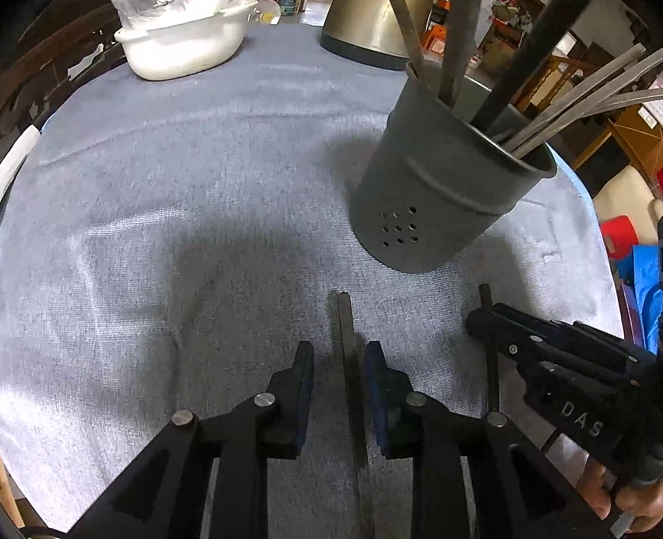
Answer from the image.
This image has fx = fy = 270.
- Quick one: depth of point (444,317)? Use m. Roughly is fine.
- 0.16 m.
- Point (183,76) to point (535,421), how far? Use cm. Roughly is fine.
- 49 cm.
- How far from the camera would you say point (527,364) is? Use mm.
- 96 mm.
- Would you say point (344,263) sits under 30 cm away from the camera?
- Yes.
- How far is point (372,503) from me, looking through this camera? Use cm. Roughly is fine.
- 10 cm.
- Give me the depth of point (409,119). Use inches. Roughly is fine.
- 4 in.
